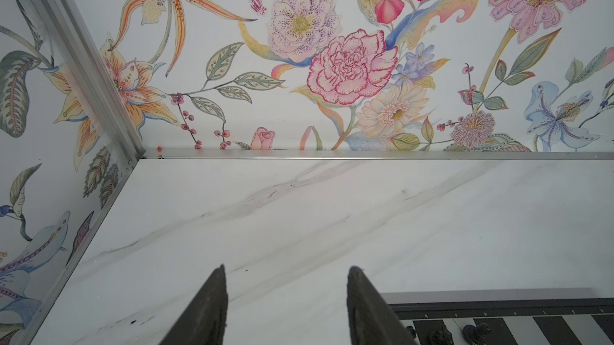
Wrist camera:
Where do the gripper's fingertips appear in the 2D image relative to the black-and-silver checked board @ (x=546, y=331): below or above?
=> above
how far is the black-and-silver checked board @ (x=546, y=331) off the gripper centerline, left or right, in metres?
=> 0.293 right
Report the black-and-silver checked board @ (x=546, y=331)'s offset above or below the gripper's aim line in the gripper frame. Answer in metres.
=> 0.212 down
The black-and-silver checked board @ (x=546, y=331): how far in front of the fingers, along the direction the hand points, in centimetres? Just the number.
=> 9.0
